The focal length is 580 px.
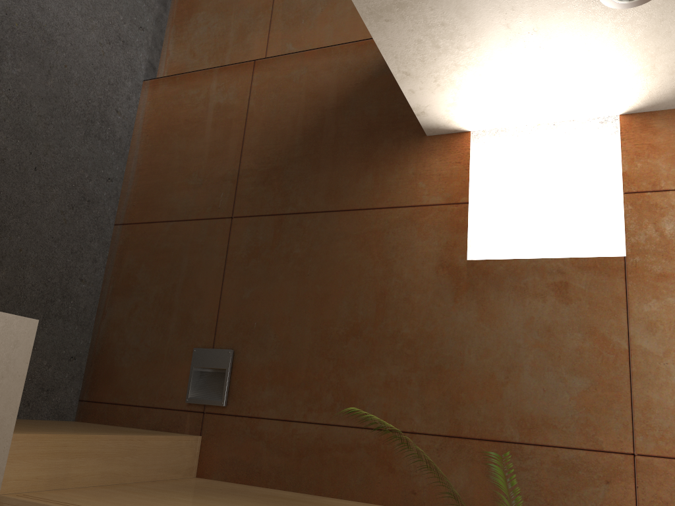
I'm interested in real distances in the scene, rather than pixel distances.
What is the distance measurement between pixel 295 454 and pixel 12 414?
3.72ft

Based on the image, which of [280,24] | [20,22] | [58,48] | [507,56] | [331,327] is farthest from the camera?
[280,24]

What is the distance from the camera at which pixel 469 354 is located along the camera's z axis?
7.68ft

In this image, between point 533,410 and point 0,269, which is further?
point 0,269

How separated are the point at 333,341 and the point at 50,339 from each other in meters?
1.45

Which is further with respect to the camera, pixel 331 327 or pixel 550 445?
pixel 331 327

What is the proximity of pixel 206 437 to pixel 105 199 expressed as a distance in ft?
4.77

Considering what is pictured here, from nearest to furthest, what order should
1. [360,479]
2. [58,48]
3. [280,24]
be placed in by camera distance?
[360,479] < [58,48] < [280,24]

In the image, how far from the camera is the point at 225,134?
319 centimetres

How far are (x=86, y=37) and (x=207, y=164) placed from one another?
0.96 meters

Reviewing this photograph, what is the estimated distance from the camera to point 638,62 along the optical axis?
2042 millimetres

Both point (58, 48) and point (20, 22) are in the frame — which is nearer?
point (20, 22)

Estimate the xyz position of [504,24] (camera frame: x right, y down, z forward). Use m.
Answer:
(0.55, -0.75, 1.91)

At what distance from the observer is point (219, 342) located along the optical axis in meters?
2.82

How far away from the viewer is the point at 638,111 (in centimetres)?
234

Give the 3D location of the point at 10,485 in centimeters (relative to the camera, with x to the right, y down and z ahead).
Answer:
(-102, 73, 182)

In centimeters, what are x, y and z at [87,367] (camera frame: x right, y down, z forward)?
(-132, 61, 310)

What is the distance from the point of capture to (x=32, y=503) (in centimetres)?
173

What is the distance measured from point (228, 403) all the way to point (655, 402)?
69.1 inches

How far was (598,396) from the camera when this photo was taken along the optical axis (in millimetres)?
2118

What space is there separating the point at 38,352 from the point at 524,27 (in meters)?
2.57

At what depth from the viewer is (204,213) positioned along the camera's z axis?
10.1ft

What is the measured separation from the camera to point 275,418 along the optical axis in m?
2.59
